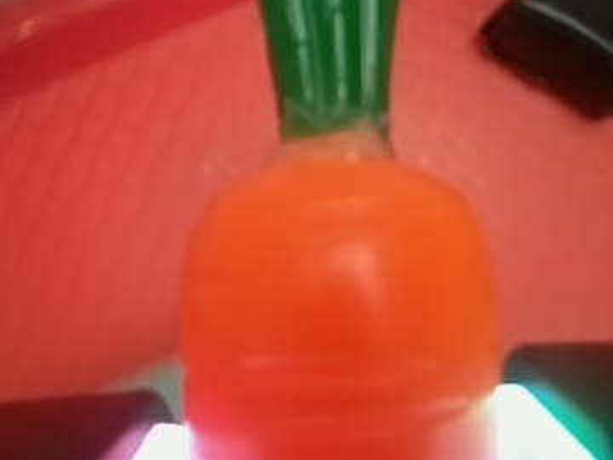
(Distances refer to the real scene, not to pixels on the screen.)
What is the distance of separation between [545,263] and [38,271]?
0.139 metres

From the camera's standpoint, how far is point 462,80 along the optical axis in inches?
6.17

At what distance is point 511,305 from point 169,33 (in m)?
0.122

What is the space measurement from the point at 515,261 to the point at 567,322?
0.91 inches

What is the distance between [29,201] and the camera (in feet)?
0.506

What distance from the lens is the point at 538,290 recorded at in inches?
6.04

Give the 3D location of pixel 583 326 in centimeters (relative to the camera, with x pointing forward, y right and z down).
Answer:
(15.3, 7.8, 2.7)

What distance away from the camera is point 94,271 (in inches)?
6.02

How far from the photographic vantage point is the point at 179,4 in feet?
0.504

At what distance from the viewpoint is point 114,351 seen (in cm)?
15.2

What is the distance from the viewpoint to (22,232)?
0.154 meters

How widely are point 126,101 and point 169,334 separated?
2.54 inches

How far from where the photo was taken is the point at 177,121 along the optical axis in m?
0.155

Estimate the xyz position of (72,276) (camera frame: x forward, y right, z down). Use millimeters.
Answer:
(153, -63, 13)
